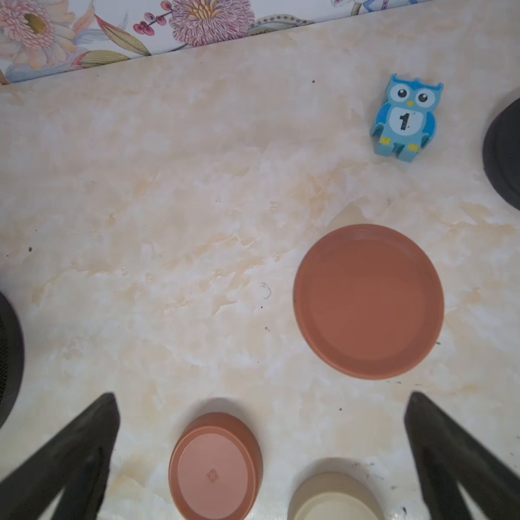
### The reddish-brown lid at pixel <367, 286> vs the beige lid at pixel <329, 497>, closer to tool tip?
The reddish-brown lid.

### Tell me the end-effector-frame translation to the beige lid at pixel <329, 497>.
Right 0.055 m, down 0.188 m, forward 0.067 m.

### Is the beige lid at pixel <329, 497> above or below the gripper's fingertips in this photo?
Below.

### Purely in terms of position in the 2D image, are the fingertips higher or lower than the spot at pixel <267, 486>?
Higher.

